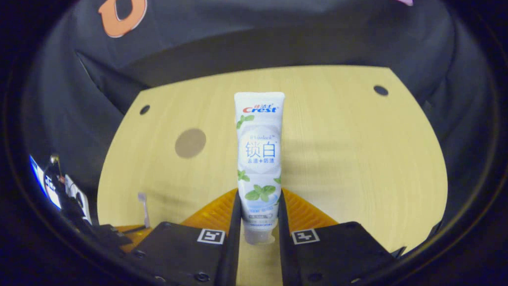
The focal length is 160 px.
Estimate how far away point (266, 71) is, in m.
0.56
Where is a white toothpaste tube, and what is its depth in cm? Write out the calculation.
Location: (258, 106)
Edge pixels: (237, 168), (281, 168)
Size in the image = 281 − 237 = 44 px
Real size ≈ 3.3 cm
Distance from the camera = focal length × real size ÷ size in the image = 160 × 3.3 ÷ 44 = 12.0 cm
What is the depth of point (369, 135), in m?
0.34
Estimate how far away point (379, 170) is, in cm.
27.3
